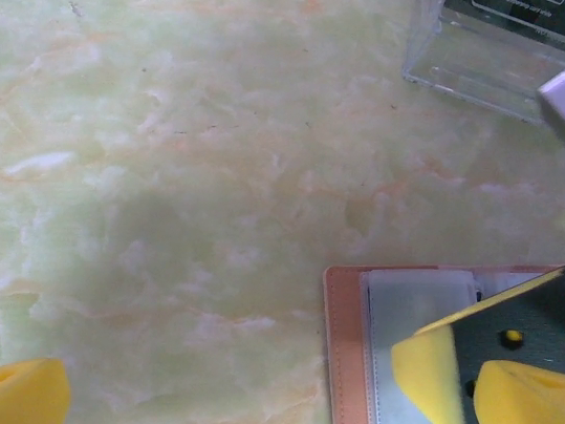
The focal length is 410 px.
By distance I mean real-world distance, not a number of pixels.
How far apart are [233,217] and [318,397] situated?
0.090 meters

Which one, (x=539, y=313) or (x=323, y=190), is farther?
(x=323, y=190)

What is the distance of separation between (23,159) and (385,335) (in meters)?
0.187

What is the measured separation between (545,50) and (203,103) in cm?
20.1

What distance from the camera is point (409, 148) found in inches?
9.15

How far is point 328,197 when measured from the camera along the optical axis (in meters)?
0.212

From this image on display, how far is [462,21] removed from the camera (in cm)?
24.2

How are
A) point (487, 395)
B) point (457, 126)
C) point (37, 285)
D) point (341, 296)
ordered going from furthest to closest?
1. point (457, 126)
2. point (341, 296)
3. point (37, 285)
4. point (487, 395)

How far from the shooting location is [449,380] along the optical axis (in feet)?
0.393

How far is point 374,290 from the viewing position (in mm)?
200

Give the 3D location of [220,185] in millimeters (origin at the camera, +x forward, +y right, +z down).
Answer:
(202, -30, -13)

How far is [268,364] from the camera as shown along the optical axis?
18.0 cm

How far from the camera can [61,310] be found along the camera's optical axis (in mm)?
169

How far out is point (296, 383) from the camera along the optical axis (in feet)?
0.591

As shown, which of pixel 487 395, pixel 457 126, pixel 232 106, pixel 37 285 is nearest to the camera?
pixel 487 395

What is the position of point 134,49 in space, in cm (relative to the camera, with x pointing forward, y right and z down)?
(21.6, -7.8, -8.5)

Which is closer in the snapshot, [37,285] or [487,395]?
[487,395]

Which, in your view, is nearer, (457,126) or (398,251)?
(398,251)

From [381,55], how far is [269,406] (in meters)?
0.203

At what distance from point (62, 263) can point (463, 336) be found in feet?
0.522

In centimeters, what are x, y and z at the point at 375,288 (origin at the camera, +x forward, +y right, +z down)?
(20.0, 4.5, 3.7)

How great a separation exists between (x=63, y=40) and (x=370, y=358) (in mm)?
220

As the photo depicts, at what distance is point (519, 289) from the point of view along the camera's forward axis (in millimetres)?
130
